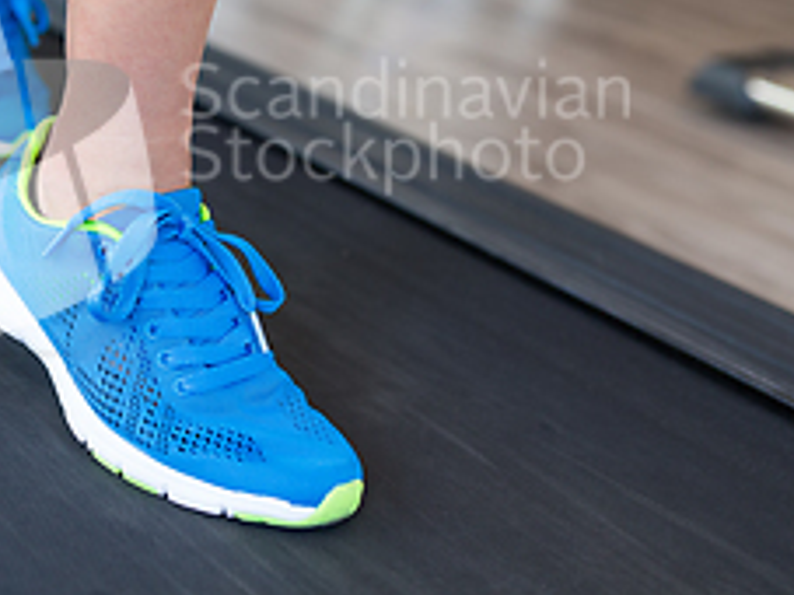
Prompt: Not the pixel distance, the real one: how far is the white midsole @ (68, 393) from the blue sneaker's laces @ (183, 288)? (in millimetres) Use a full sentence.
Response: Measured in 3D, the distance from the white midsole @ (68, 393) to the blue sneaker's laces @ (183, 288) is 78 mm.

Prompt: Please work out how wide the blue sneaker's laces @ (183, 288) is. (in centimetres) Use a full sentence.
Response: The physical width of the blue sneaker's laces @ (183, 288) comes out to 6.3 cm.

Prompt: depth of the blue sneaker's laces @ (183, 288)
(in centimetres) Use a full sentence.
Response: In camera coordinates, the blue sneaker's laces @ (183, 288) has a depth of 110.5 cm.

